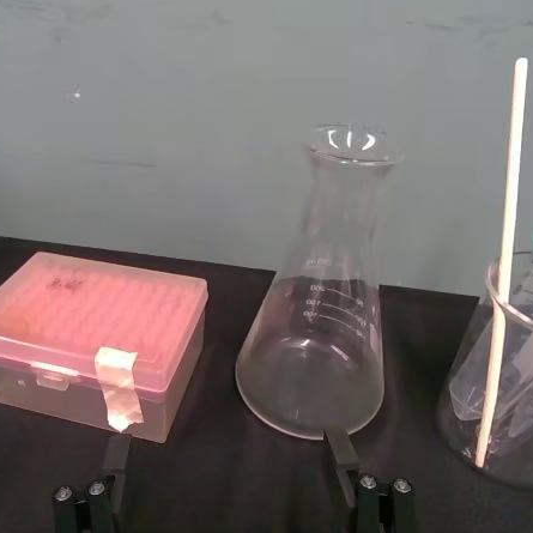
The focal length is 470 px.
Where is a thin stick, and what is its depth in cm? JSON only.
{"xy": [503, 265], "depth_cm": 22.2}
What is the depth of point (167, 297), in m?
0.273
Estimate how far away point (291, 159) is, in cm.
59.2
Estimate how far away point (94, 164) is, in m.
0.662
